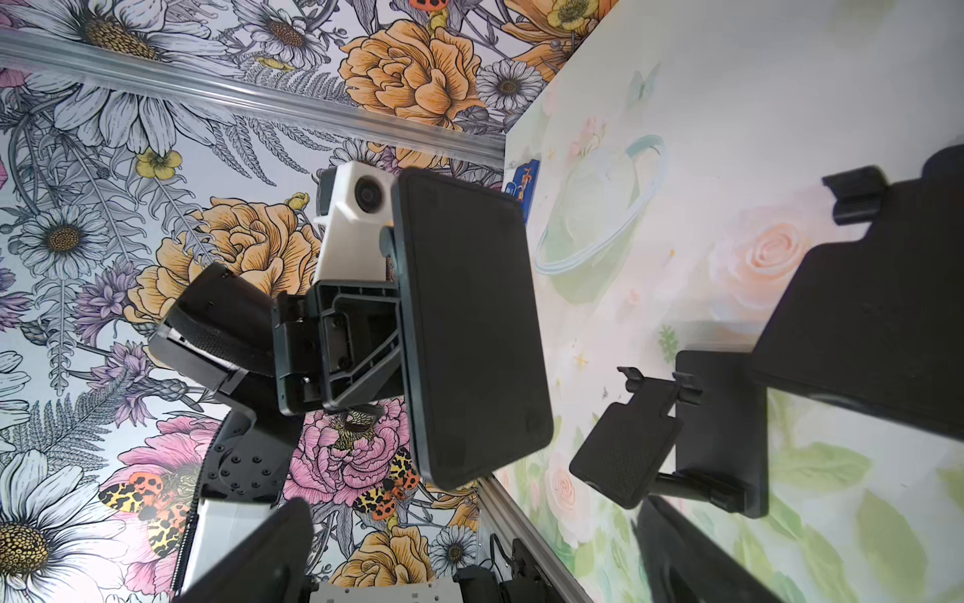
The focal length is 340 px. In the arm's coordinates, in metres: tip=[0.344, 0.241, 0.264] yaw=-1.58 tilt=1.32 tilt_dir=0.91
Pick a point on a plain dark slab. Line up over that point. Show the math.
Plain dark slab: pixel (470, 334)
Spot straight below the gripper: (951, 452)
Offset right in the picture ≈ -0.031 m
Offset up in the picture ≈ 0.049 m
Picture right, in the arm's axes = (cos(yaw), sin(yaw)) = (cos(-1.58), sin(-1.58)) = (-0.009, -1.000)
Picture up, in the arm's axes = (-sin(yaw), cos(yaw)) = (1.000, -0.009)
Move = offset right × picture right + offset up × picture up = -0.031 × (-0.009, -1.000) + 0.049 × (1.000, -0.009) = (0.049, 0.031) m
New position = tip + move = (0.344, 0.241) + (0.049, 0.031) = (0.393, 0.272) m
Distance to move = √(0.049² + 0.031²) = 0.058 m
Lined up already (within 0.02 m)? 0.058 ≥ 0.02, so no
